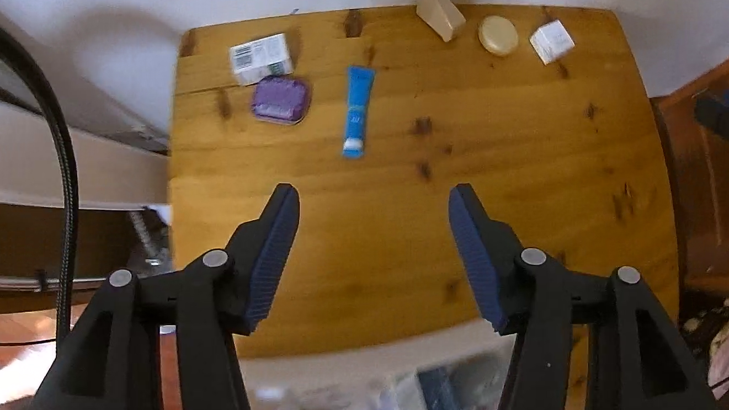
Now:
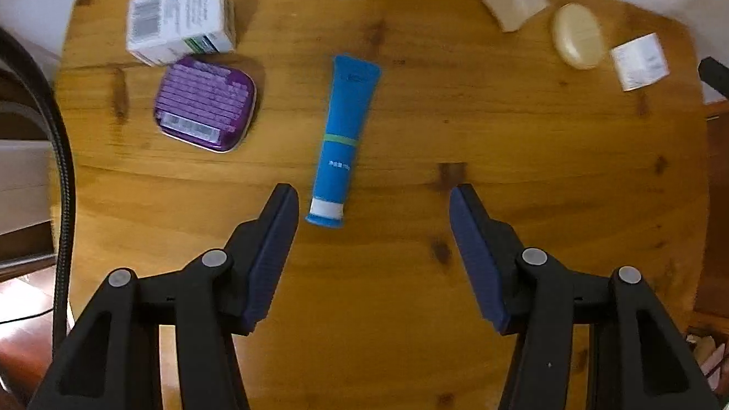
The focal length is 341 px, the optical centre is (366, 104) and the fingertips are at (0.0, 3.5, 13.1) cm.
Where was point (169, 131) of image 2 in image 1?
[261, 116]
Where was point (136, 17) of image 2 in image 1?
[237, 56]
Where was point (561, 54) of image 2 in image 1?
[486, 48]
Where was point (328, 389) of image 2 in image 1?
[366, 278]
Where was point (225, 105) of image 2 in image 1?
[293, 97]
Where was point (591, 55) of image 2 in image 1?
[508, 45]
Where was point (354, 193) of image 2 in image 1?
[368, 139]
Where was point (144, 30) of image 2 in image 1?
[242, 62]
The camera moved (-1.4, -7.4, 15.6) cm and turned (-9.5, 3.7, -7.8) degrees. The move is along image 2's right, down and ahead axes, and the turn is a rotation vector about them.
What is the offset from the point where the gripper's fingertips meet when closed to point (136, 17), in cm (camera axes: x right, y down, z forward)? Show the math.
Match in image 1: (237, 56)
Lens distortion: too large to triangulate
Depth by eye ~ 15.9 cm
Right of the camera ~ -13.3 cm
Down from the camera ~ -5.0 cm
Offset = (right, down, depth) - fingertips = (-13.3, -5.0, 15.9) - (0.0, 3.5, 13.1) = (-13.3, -8.5, 2.8) cm
Would closing now pinch that exact spot? no
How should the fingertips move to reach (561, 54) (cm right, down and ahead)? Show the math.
Match in image 1: (486, 48)
Lens distortion: too large to triangulate
Depth by eye ~ 22.0 cm
Right of the camera ~ 14.3 cm
Down from the camera ~ -3.7 cm
Offset = (right, down, depth) - fingertips = (14.3, -3.7, 22.0) - (0.0, 3.5, 13.1) = (14.3, -7.2, 8.9) cm
Would closing now pinch that exact spot? no
